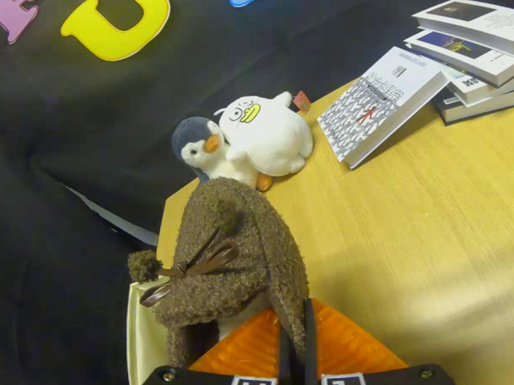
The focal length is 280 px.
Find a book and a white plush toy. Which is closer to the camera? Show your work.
Book: at (404, 79), depth ≈ 40.3 cm
White plush toy: at (265, 130), depth ≈ 48.1 cm
Depths: 40.3 < 48.1
Closer to the camera: book
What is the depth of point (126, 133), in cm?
70.6
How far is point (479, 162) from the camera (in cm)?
34.3
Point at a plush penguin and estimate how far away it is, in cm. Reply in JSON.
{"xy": [201, 149], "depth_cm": 45.9}
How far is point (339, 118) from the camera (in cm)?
50.7
